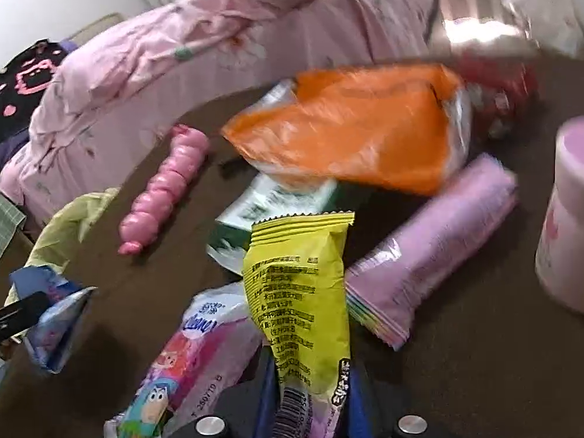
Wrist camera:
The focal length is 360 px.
**which way does the long pink wrapper located at x=391, y=282 move in the image to get to the orange bag located at x=378, y=126, up or down?**
Up.

**Is the width of the yellow snack packet located at x=294, y=266 too great for fingers that open to 0.8 inches? Return a boolean.**
True

**Can you tell whether the orange bag located at x=378, y=126 is farther from the camera or closer to it than the yellow snack packet located at x=294, y=266?**
Farther.

**To move the yellow snack packet located at x=294, y=266 onto the spot where the long pink wrapper located at x=391, y=282 is, which way and how far in camera left/right, up/down and forward/back? I need it in inches.**
1.5 inches right, 0.2 inches down, 1.3 inches forward.

